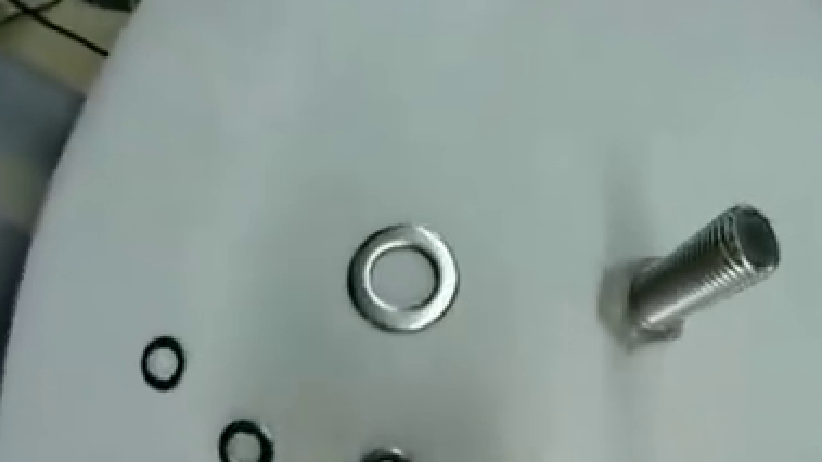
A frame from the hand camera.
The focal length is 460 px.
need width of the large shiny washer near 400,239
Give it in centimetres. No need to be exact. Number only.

3

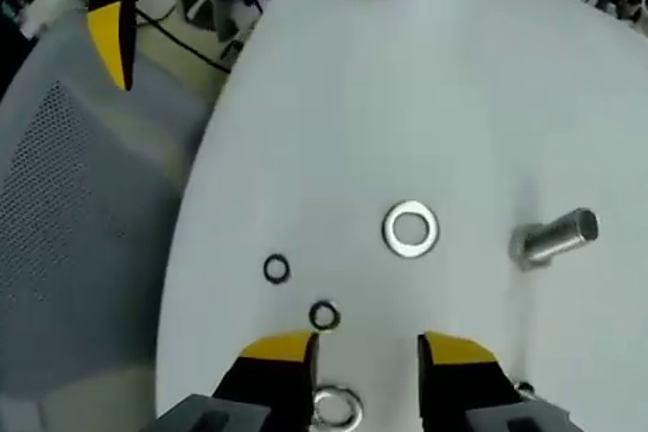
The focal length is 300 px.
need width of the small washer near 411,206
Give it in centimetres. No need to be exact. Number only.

3

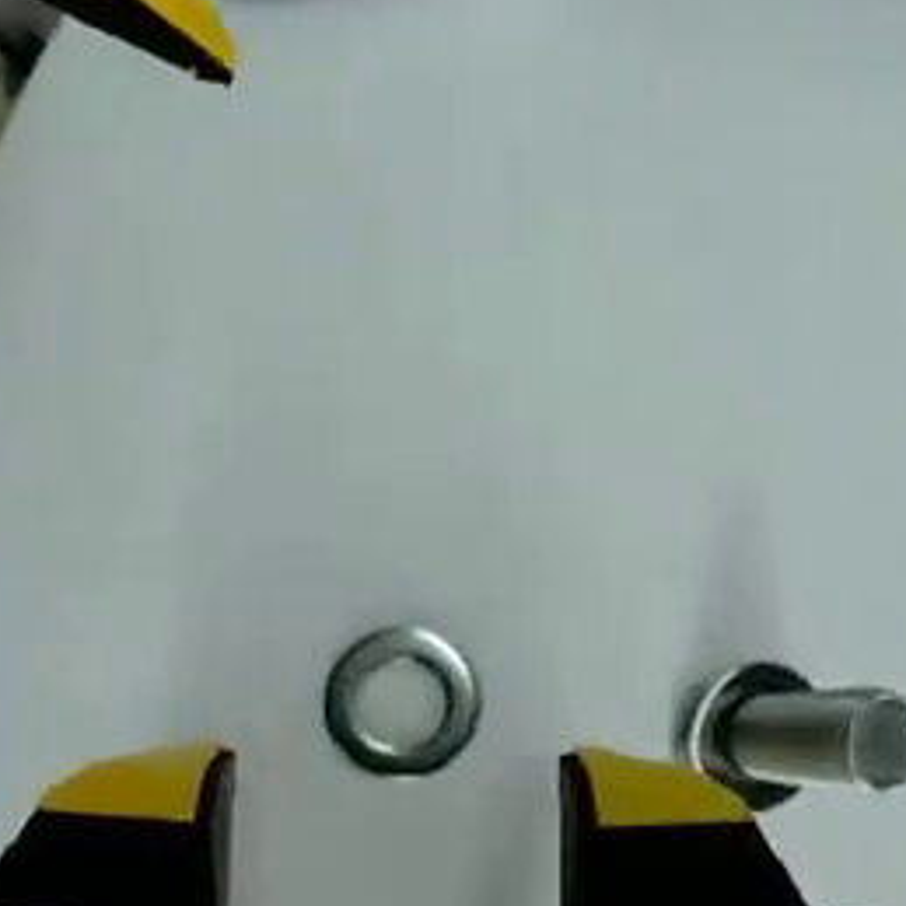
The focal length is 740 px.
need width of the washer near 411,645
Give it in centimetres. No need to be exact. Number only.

3

